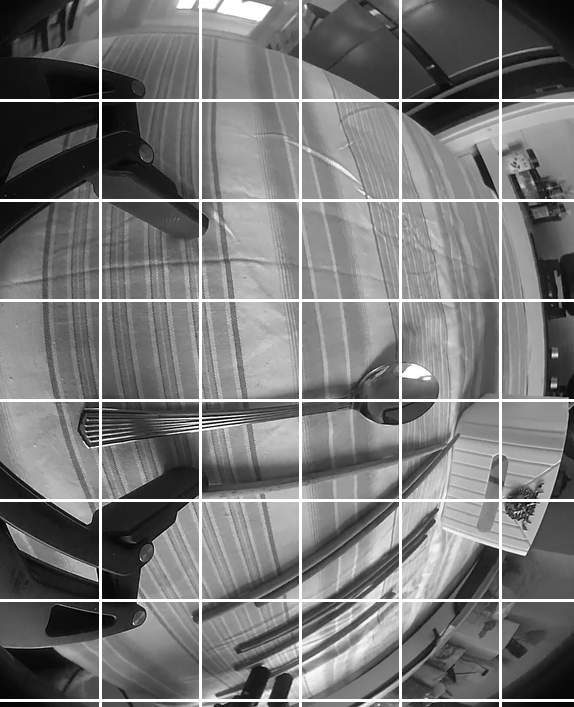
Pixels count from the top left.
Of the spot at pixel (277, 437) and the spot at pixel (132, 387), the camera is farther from the spot at pixel (277, 437).
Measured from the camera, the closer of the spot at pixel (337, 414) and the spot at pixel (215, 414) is the spot at pixel (215, 414).
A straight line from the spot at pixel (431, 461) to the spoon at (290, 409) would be 15.5cm long.
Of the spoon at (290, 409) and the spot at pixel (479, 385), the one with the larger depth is the spot at pixel (479, 385).
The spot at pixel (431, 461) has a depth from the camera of 19.5cm.
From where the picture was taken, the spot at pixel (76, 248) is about 8.0cm away.
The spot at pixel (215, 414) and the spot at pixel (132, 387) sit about 3.7cm from each other.
